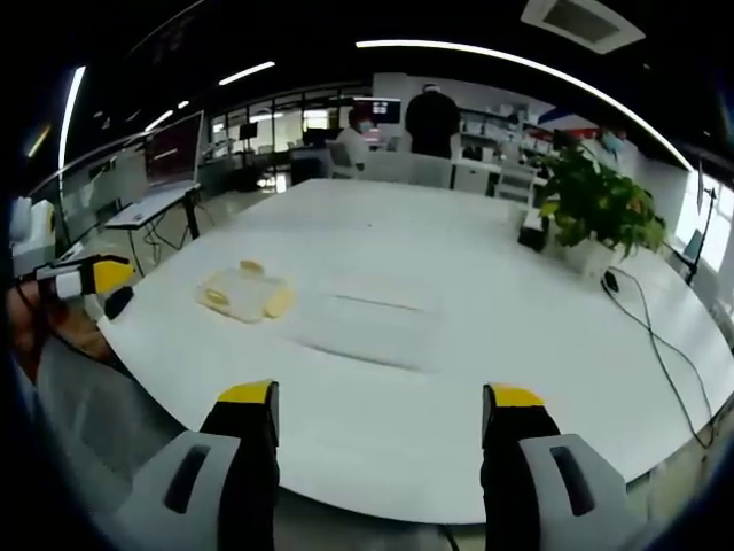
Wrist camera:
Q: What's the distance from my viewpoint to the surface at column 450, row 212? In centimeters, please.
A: Roughly 76.1 cm
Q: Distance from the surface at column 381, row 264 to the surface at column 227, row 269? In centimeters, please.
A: Roughly 32.3 cm
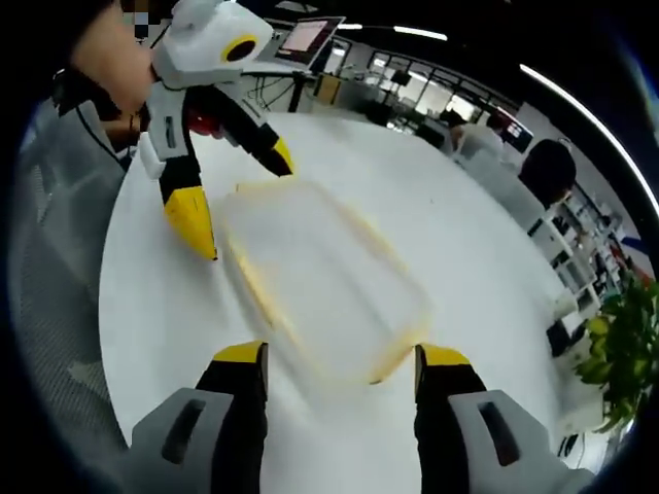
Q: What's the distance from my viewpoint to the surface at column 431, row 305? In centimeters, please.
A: Roughly 24.4 cm
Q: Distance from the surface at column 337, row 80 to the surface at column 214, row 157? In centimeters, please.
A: Roughly 504.0 cm
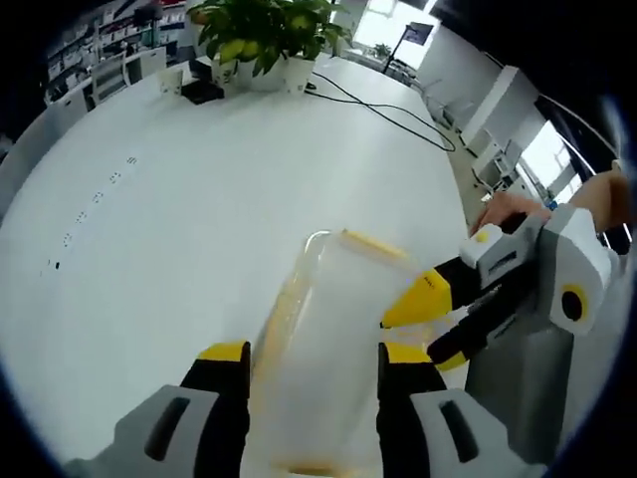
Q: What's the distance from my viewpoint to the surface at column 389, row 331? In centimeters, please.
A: Roughly 20.3 cm
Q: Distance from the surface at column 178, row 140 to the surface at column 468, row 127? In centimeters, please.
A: Roughly 476.1 cm
